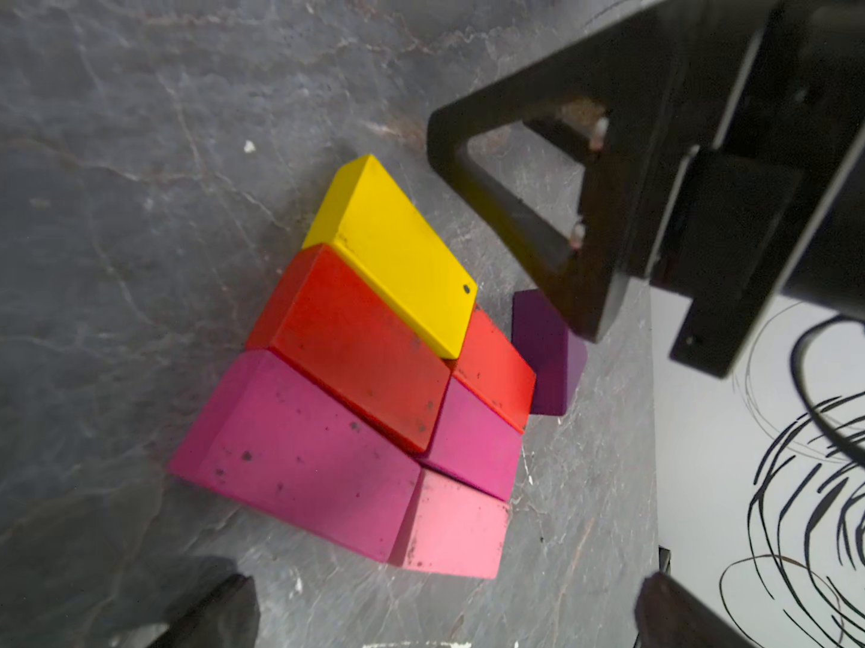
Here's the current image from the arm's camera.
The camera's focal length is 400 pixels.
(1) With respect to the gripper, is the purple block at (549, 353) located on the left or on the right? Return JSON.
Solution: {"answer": "right"}
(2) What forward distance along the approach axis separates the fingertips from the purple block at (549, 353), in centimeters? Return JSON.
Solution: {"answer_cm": 10.8}
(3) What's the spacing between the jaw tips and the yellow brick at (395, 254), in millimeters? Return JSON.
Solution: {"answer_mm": 85}
